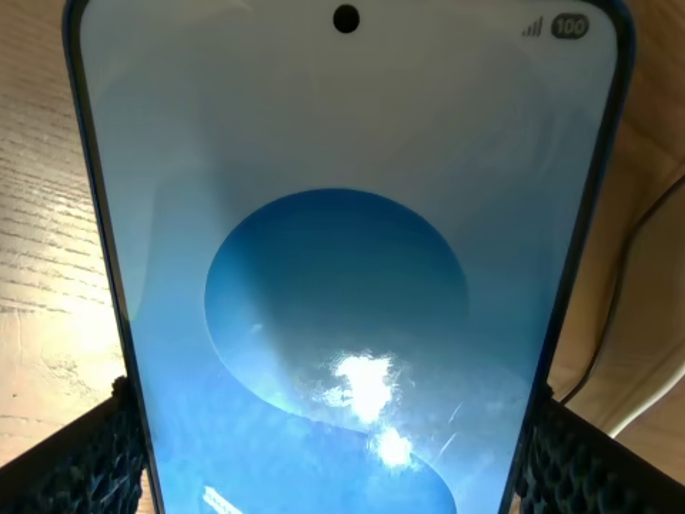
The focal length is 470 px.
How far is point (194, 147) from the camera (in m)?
0.071
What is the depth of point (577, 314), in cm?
36.0
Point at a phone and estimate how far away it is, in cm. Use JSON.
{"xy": [347, 149], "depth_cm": 7.1}
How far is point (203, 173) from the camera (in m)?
0.072
